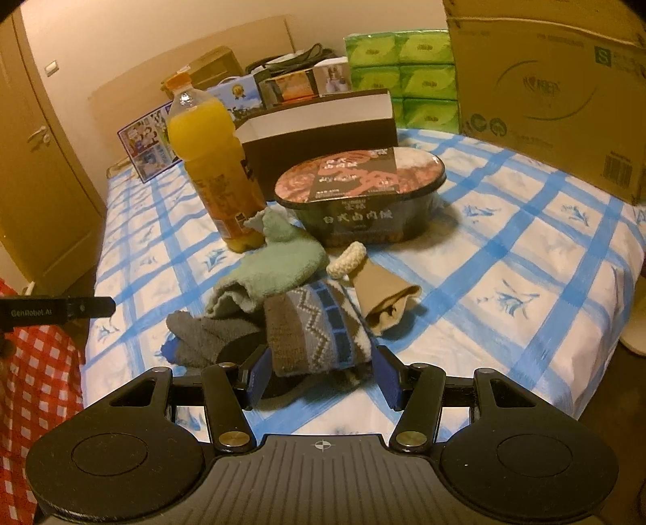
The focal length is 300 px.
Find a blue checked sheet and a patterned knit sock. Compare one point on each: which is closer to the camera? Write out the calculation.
Blue checked sheet: at (525, 263), depth ≈ 29.1 cm
Patterned knit sock: at (317, 332), depth ≈ 23.3 cm
Comparison: 23.3 < 29.1
Closer to the camera: patterned knit sock
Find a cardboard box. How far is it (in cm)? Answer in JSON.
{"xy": [544, 97], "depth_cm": 33.7}
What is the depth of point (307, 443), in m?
0.061
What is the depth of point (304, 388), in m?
0.263
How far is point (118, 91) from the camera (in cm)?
115.5
